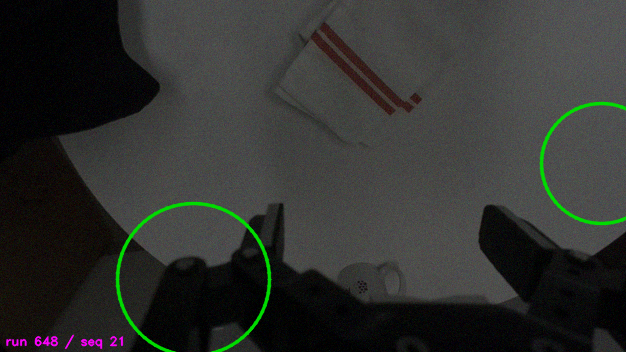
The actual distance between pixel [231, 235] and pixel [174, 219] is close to 9 cm.
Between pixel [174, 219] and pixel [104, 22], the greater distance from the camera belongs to pixel [174, 219].
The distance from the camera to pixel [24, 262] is 116 cm.
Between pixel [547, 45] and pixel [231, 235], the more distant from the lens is pixel [231, 235].
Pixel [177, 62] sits 45 cm from the camera.
